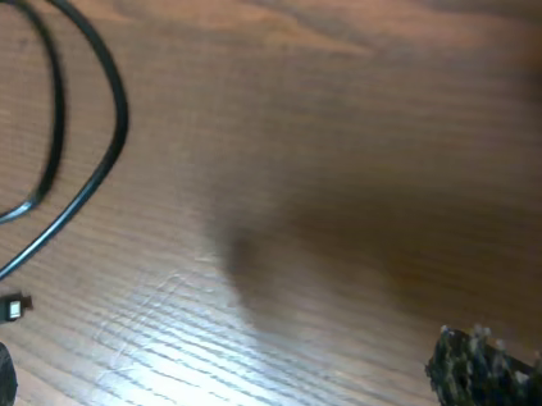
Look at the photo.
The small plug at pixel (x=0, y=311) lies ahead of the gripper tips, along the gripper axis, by 86 millimetres.
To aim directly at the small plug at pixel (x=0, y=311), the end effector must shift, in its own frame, down.
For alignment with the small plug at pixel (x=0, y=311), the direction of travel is left.
